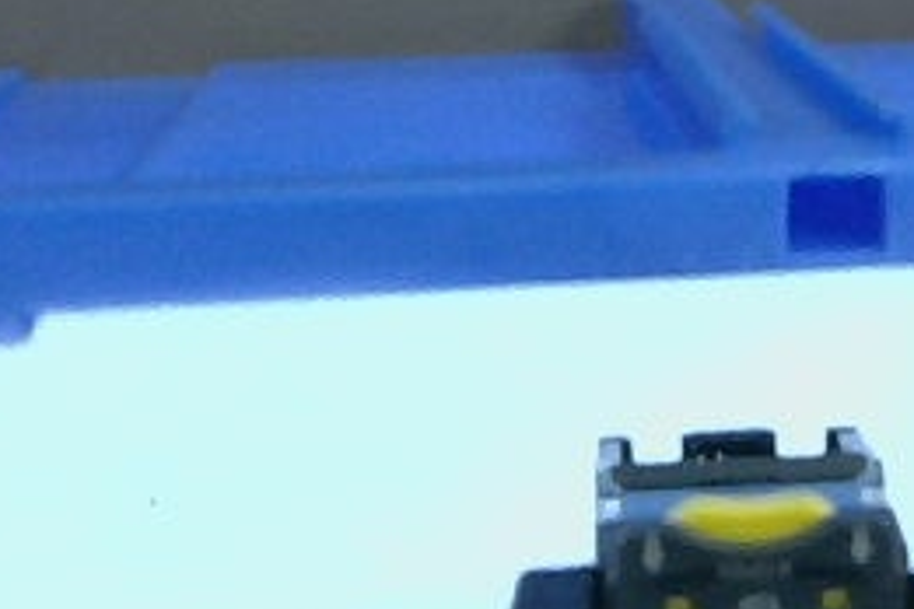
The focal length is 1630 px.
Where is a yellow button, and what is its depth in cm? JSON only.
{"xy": [723, 516], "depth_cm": 15.6}
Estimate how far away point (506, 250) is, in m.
0.160
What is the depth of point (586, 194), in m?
0.160
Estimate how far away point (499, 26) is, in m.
0.296
